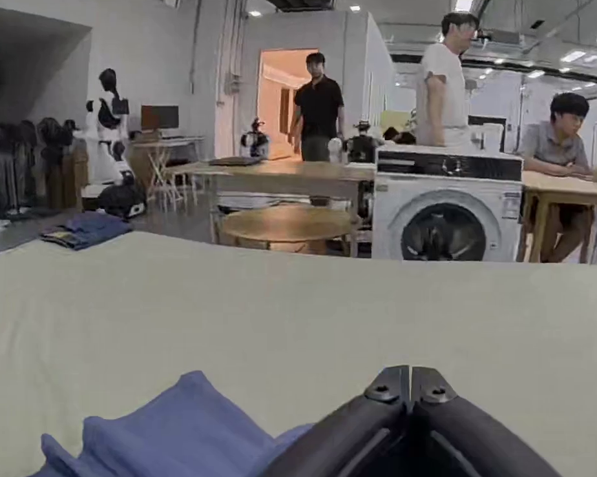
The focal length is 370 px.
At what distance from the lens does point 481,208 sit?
126.5 centimetres

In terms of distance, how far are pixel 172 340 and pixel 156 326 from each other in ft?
0.209

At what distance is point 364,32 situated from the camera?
5606 millimetres

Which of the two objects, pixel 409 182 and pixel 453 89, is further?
pixel 453 89

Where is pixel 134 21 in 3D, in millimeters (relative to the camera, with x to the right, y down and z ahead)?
(-2713, -3099, 4712)

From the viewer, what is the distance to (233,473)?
0.323m

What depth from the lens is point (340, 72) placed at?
19.256ft

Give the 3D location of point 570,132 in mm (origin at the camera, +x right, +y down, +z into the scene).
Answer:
(1562, -622, 1660)

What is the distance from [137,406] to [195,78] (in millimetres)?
6341

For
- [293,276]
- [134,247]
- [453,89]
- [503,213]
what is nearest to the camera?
[293,276]

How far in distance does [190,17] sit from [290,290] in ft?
21.295

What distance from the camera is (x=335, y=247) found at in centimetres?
172.8

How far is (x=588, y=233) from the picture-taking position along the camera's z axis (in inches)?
65.91

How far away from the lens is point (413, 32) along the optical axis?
23.857 ft

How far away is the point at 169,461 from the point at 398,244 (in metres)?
1.227

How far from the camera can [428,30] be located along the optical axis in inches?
281.46

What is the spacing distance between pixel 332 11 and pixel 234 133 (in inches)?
109.87

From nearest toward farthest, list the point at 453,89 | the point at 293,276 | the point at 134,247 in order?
1. the point at 293,276
2. the point at 134,247
3. the point at 453,89

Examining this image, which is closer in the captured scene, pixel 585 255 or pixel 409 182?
pixel 409 182

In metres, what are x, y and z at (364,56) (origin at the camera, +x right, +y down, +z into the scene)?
(0.987, -3.108, 5.704)

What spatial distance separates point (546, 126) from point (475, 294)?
1.735m

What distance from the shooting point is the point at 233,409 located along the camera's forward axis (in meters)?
0.412

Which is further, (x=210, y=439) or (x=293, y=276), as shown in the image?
(x=293, y=276)
